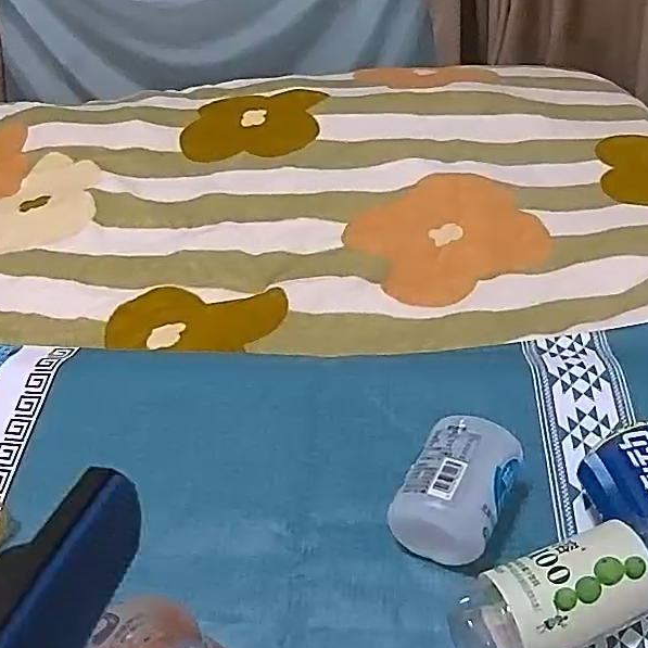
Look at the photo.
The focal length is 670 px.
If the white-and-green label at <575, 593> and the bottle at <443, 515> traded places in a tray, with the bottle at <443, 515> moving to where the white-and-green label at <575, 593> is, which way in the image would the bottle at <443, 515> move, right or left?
right
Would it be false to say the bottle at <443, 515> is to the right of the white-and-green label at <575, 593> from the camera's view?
yes
